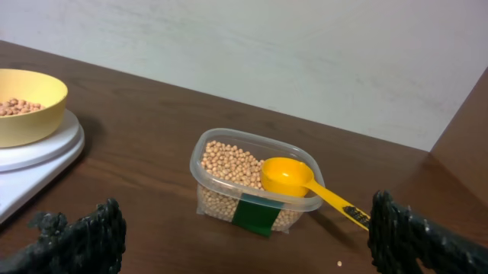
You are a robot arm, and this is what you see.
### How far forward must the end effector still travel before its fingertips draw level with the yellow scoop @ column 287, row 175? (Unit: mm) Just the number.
196

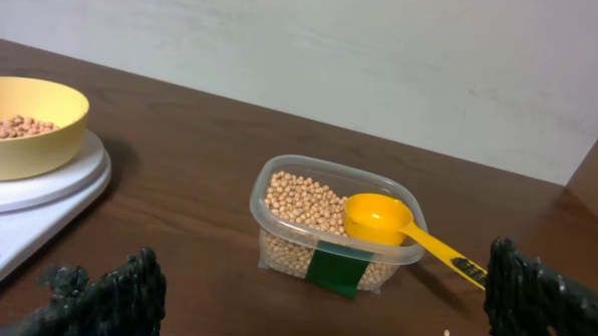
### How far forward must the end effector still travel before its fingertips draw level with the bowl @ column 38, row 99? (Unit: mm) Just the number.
240

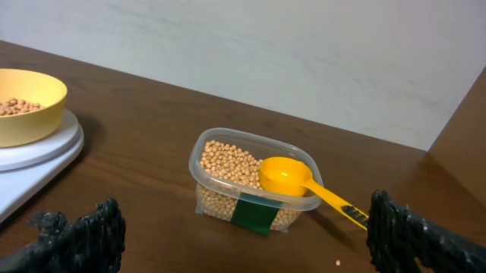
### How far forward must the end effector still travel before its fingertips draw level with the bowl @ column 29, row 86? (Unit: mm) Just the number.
239

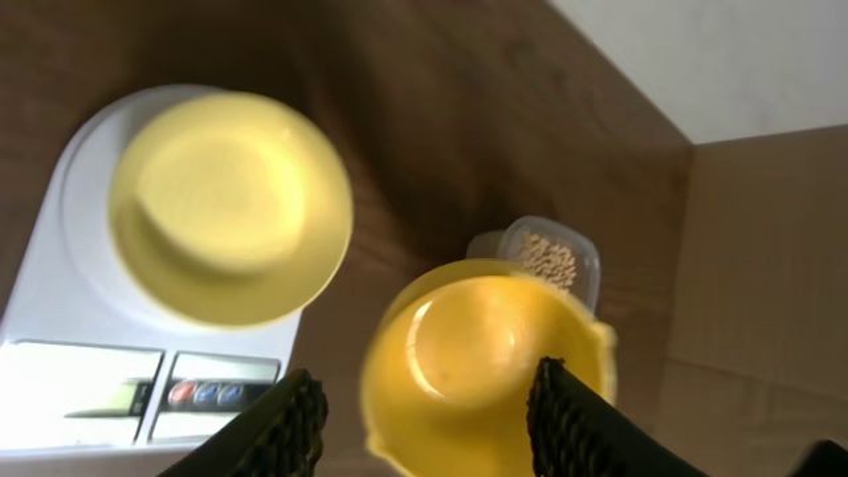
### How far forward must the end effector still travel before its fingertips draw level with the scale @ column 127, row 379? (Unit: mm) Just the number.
112

